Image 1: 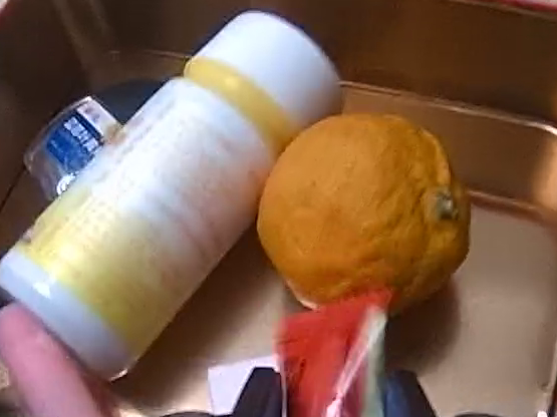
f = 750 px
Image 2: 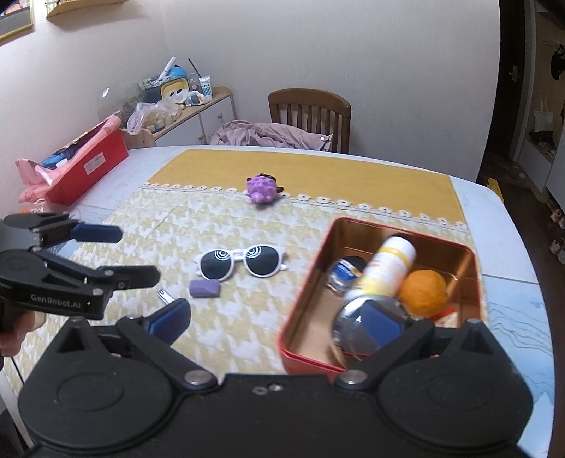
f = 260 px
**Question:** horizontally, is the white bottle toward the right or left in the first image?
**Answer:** left

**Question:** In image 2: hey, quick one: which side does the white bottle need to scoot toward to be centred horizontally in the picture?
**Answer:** left

